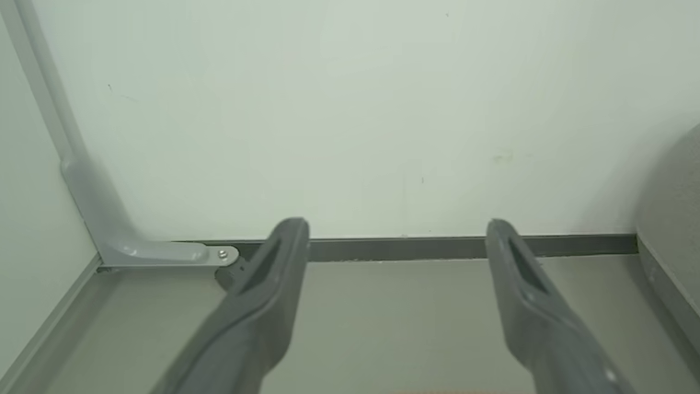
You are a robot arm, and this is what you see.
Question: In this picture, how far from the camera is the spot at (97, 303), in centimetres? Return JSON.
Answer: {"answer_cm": 73.4}

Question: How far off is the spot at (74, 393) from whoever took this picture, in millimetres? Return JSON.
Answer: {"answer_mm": 606}

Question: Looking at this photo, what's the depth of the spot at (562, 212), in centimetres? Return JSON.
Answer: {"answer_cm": 74.9}

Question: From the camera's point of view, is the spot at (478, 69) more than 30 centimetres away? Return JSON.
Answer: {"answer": true}

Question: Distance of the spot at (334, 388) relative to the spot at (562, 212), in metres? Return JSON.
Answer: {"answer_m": 0.481}

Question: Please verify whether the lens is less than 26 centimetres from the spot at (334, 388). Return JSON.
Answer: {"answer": false}

